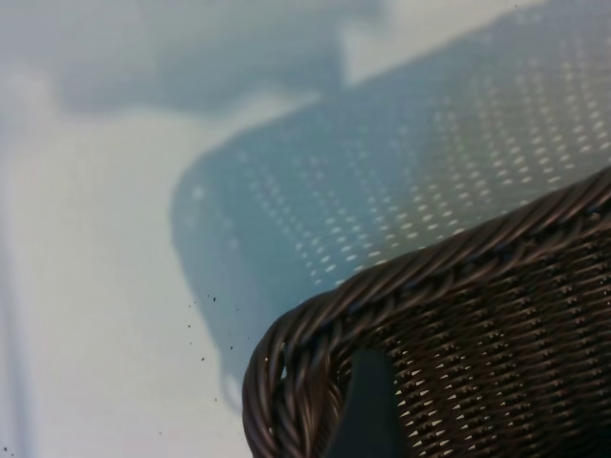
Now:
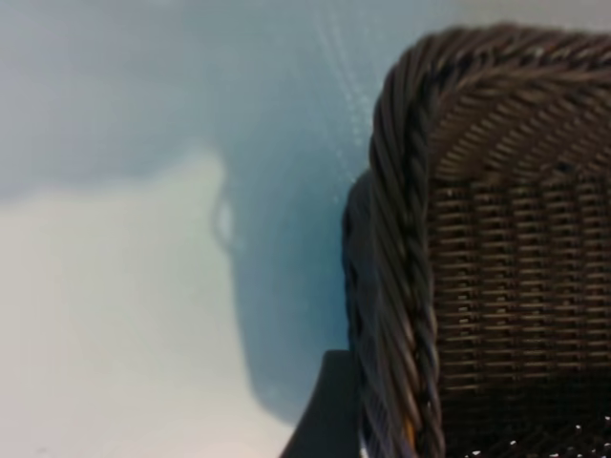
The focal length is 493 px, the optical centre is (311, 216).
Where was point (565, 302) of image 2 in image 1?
out of view
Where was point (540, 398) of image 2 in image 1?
out of view
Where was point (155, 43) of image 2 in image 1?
out of view
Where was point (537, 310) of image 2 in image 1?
out of view
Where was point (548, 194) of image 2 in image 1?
out of view
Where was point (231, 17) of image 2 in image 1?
out of view
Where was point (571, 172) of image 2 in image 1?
out of view
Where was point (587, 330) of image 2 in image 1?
out of view
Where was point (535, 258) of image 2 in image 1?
out of view
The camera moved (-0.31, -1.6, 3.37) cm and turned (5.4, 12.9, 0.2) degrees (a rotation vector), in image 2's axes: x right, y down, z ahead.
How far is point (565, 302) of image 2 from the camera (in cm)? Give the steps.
In image 1: out of view, so can't triangulate
Depth by eye ≈ 33.0 cm
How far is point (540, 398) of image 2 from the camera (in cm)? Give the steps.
In image 1: out of view, so can't triangulate
Depth by eye ≈ 31.9 cm
